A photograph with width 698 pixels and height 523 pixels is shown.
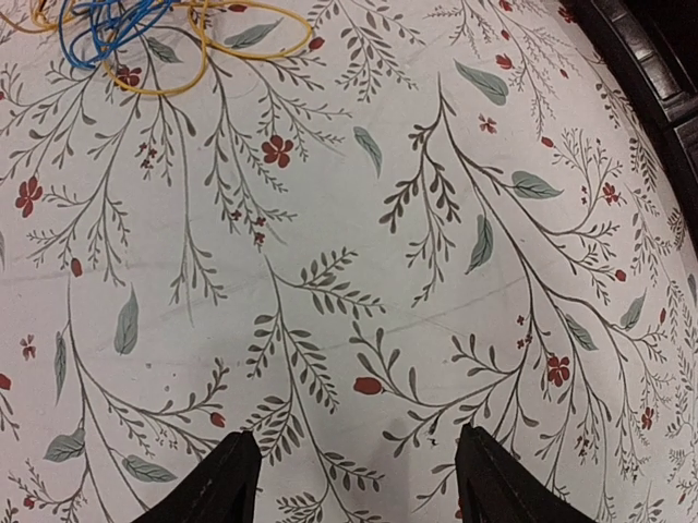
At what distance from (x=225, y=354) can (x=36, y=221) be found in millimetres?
108

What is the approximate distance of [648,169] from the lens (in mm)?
187

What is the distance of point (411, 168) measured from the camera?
0.16 meters

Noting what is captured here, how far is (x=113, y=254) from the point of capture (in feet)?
0.43

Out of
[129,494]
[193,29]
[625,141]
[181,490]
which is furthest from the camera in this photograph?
[625,141]

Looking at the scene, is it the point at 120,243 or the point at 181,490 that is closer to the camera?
the point at 181,490

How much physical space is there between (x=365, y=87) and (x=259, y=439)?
15.8 centimetres

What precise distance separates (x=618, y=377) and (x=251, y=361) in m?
0.19

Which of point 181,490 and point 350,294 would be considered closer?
point 181,490

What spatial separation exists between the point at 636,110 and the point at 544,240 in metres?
0.15

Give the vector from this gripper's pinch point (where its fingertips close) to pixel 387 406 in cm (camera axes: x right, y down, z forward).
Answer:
(1.3, 0.6, 4.6)

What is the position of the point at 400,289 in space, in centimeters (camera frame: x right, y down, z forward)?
(2.0, 1.2, 14.8)

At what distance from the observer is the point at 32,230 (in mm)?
125

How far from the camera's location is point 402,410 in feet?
0.46

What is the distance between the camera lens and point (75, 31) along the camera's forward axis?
14.1 cm

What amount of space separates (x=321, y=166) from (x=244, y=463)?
0.11 meters

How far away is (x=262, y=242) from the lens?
14.2 cm

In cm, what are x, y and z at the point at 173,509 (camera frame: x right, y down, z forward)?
(-3.5, 4.9, 5.6)

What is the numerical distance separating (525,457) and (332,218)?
0.464ft

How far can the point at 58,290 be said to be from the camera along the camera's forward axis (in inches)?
4.88

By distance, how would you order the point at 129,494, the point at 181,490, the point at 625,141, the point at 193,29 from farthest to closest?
1. the point at 625,141
2. the point at 193,29
3. the point at 129,494
4. the point at 181,490

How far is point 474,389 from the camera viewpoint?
0.479 feet

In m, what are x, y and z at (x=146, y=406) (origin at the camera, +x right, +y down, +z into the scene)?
(-0.081, 0.059, 0.124)

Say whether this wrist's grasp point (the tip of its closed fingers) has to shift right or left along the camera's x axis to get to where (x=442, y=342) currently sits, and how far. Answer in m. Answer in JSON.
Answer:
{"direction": "right", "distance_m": 0.036}

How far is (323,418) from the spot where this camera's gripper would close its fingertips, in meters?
0.04

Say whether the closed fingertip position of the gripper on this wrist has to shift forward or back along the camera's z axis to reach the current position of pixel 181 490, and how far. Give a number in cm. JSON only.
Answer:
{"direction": "back", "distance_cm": 3.2}

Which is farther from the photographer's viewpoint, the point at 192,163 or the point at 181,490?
the point at 192,163
